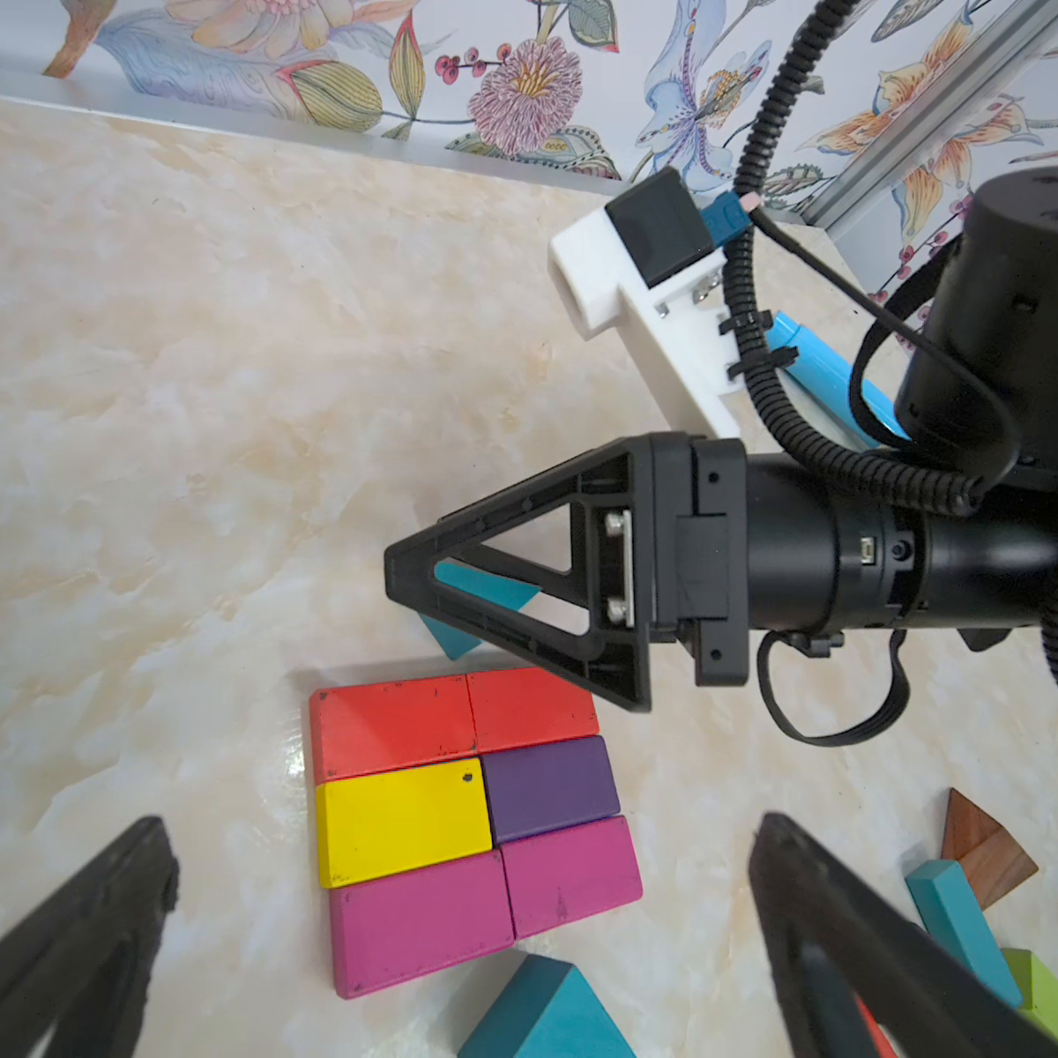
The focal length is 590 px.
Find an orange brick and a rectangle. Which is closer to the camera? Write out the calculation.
Orange brick: at (383, 725), depth: about 21.7 cm
Rectangle: at (424, 920), depth: about 19.5 cm
Comparison: 19.5 < 21.7
Closer to the camera: rectangle
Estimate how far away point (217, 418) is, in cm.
25.5
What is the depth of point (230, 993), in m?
0.178
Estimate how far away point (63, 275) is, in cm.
25.1
